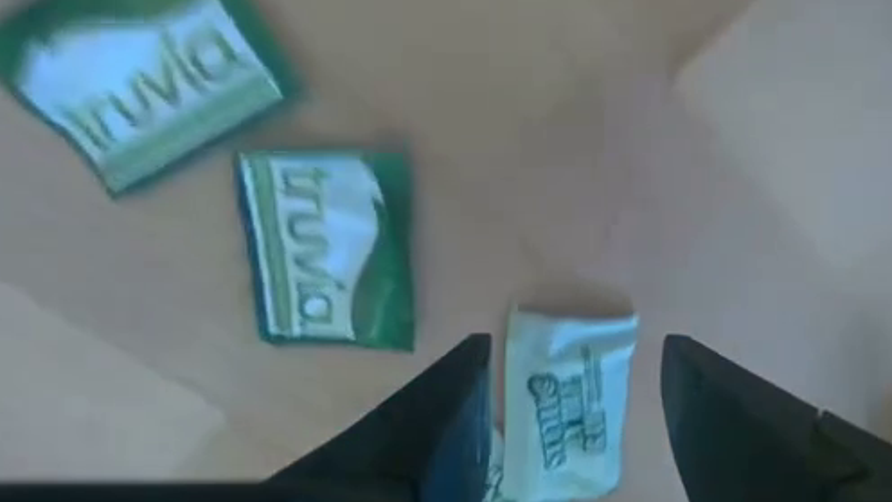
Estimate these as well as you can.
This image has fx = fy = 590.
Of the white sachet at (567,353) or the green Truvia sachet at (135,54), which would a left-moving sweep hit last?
the green Truvia sachet
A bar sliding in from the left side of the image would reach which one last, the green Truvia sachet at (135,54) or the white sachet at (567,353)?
the white sachet
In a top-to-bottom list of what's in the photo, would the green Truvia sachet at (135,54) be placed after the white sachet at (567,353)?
no
